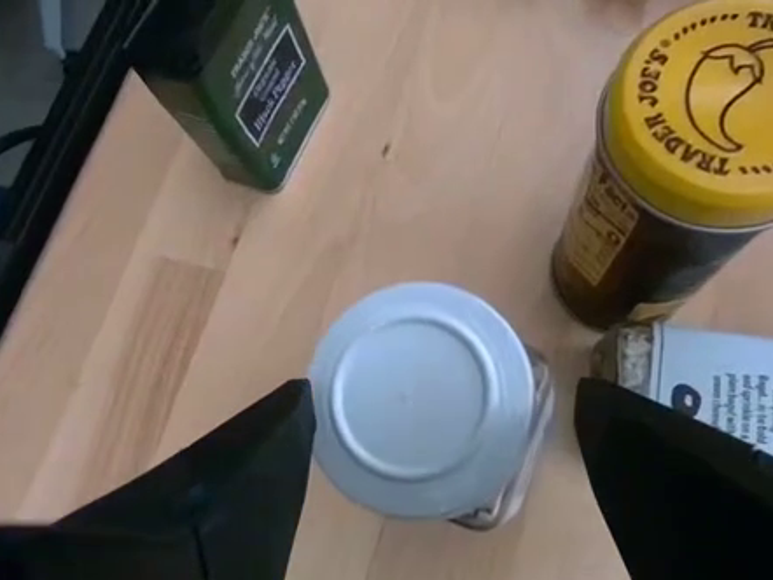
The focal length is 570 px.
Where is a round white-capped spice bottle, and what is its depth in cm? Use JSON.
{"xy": [429, 378], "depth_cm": 10.9}
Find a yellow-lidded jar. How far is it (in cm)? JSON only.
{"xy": [737, 107], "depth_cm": 11.3}
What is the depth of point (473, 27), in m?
0.261
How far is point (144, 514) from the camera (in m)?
0.059
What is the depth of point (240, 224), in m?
0.255
